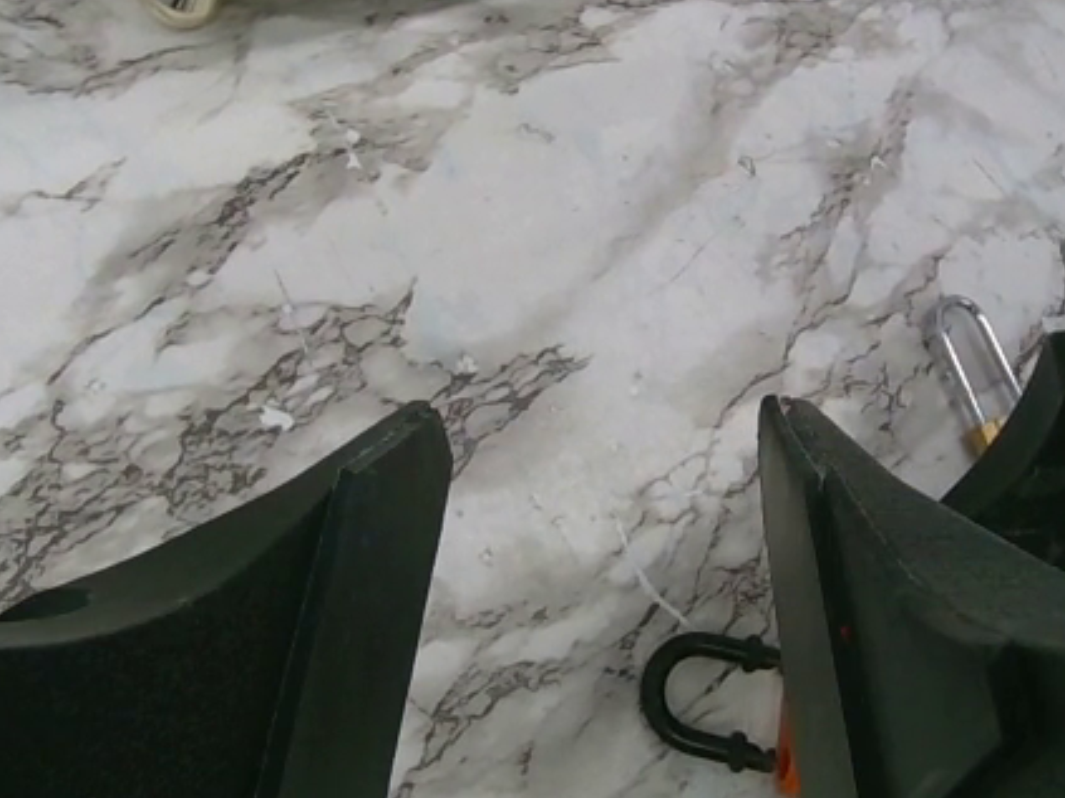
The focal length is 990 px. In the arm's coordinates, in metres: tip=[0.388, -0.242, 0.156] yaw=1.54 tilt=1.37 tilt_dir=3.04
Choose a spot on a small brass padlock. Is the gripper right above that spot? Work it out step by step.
Small brass padlock: pixel (937, 328)
Going straight down, the gripper lands at: (452, 597)
Offset right in the picture ≈ 0.163 m
Offset up in the picture ≈ 0.101 m
Picture right, in the arm's axes = (cos(yaw), sin(yaw)) = (cos(1.54), sin(1.54)) = (0.031, 1.000)
Picture up, in the arm's axes = (-sin(yaw), cos(yaw)) = (-1.000, 0.031)
Move = offset right * picture right + offset up * picture up = 0.163 * (0.031, 1.000) + 0.101 * (-1.000, 0.031) = (-0.096, 0.166) m
Goal = tip + move = (0.388, -0.242) + (-0.096, 0.166) = (0.292, -0.076) m
Distance to move = sqrt((-0.096)^2 + 0.166^2) = 0.192 m
Lined up (within 0.02 m)? 0.192 >= 0.02, so no
